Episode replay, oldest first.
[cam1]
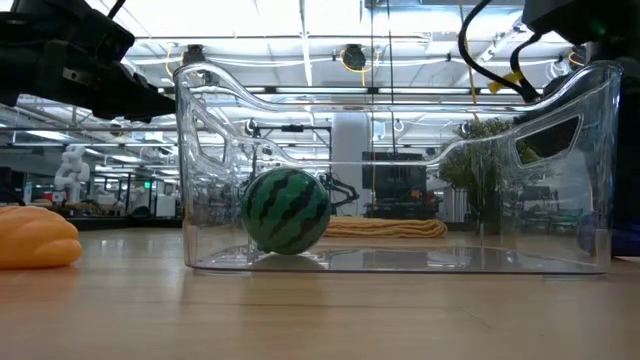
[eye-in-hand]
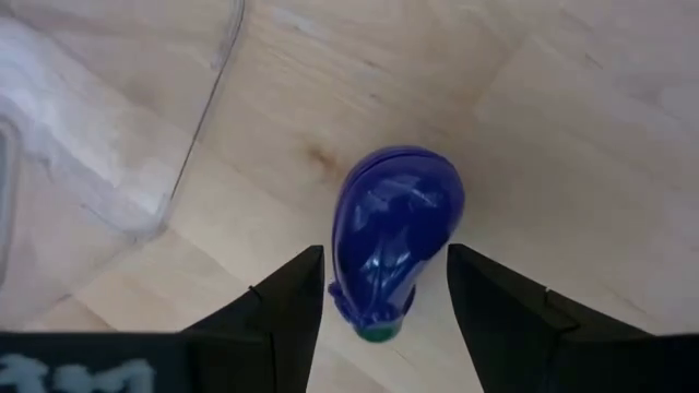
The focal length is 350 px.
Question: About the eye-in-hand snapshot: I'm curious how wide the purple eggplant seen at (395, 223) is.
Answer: The purple eggplant seen at (395, 223): about 3.1 cm.

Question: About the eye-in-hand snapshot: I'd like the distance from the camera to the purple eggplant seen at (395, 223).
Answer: It's 9.7 cm away.

